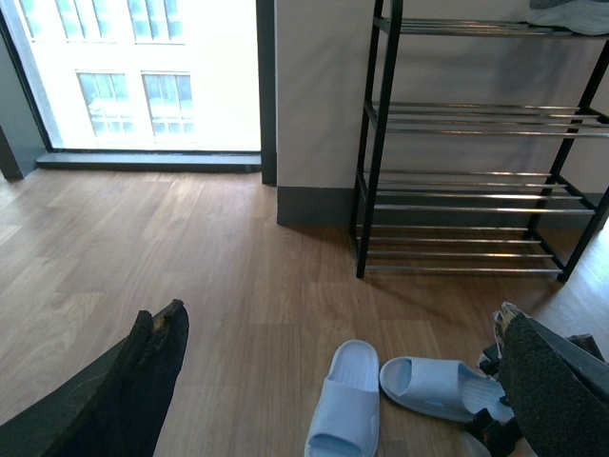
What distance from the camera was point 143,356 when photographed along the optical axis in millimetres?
76

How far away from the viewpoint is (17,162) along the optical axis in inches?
52.67

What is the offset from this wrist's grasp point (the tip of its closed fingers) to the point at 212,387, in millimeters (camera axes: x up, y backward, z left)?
(-241, -543, 165)

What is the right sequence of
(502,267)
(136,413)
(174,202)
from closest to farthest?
1. (136,413)
2. (502,267)
3. (174,202)

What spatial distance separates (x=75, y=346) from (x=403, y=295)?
0.663 metres

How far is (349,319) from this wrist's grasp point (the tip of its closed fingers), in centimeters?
69.1

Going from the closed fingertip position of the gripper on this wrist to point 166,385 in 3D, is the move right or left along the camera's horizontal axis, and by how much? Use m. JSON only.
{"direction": "left", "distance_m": 0.040}

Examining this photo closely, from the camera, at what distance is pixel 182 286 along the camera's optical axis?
848mm

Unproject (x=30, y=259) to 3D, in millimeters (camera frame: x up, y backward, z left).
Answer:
(-66, -935, 679)

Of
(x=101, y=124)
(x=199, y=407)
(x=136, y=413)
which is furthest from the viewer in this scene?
(x=101, y=124)

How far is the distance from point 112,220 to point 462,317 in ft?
3.152

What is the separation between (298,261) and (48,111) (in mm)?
1249

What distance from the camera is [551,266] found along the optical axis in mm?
916

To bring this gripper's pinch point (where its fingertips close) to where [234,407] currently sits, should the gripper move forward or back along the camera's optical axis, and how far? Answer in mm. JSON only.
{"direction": "forward", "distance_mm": 513}

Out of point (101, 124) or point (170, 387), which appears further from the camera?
point (101, 124)

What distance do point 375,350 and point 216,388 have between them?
292mm

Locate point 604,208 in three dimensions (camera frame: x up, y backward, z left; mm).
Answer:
(49, -774, -618)

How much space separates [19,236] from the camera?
3.355ft

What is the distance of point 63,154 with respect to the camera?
1.476 metres

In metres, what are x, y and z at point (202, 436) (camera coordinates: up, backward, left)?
(-0.311, -0.576, 0.156)

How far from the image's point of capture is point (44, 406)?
0.063 metres

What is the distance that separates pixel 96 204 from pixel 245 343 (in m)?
0.772

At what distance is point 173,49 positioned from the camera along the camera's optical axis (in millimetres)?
1424

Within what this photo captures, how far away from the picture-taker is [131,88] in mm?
1499

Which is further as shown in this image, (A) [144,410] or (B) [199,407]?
(B) [199,407]

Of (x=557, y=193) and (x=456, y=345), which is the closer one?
(x=456, y=345)

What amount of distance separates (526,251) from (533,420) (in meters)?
1.030
